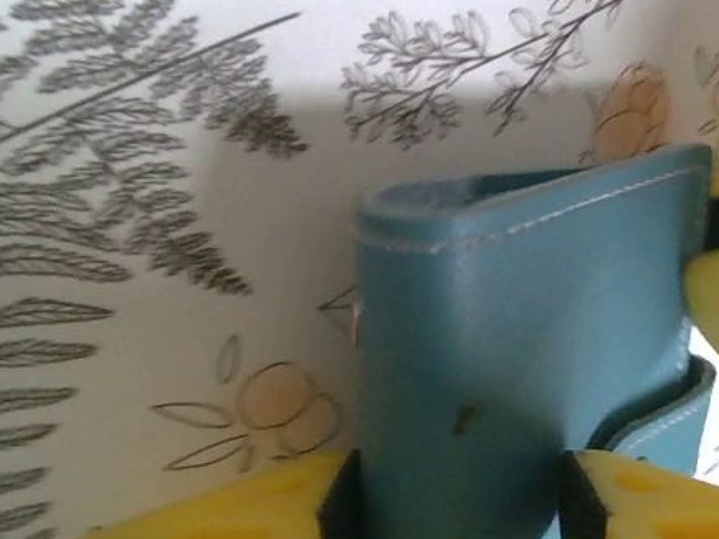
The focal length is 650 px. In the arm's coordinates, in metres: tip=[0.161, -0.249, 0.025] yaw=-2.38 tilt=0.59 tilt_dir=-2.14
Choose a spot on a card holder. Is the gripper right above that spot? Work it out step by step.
Card holder: pixel (529, 293)
Where the gripper would land: (464, 479)
Offset right in the picture ≈ 0.003 m
Offset up in the picture ≈ 0.033 m
Picture right, in the arm's axes = (cos(yaw), sin(yaw)) = (cos(-2.38), sin(-2.38)) = (-0.724, -0.690)
Picture up, in the arm's axes = (-sin(yaw), cos(yaw)) = (0.690, -0.724)
Move = offset right · picture right + offset up · picture up = 0.003 · (-0.724, -0.690) + 0.033 · (0.690, -0.724) = (0.021, -0.026) m
Target = tip + move = (0.161, -0.249) + (0.021, -0.026) = (0.182, -0.275) m
Distance to move = √(0.021² + (-0.026)²) = 0.033 m
Lined up (within 0.02 m)? 0.033 ≥ 0.02, so no
